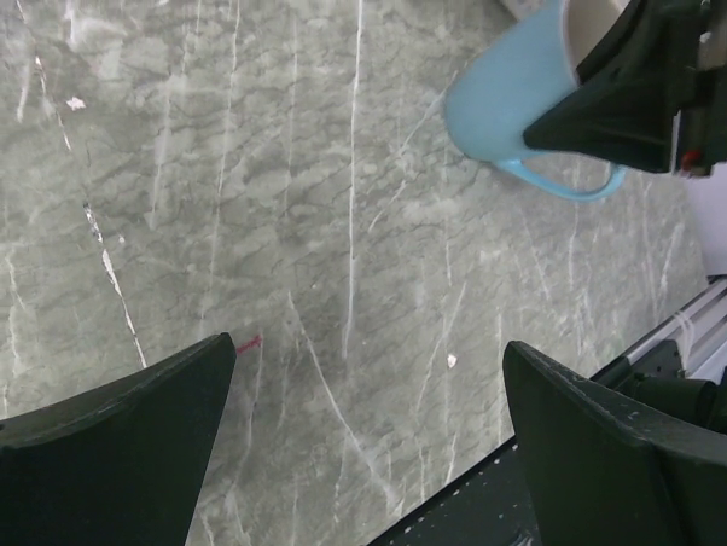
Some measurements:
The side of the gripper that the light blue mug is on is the right.
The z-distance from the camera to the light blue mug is 262 millimeters.
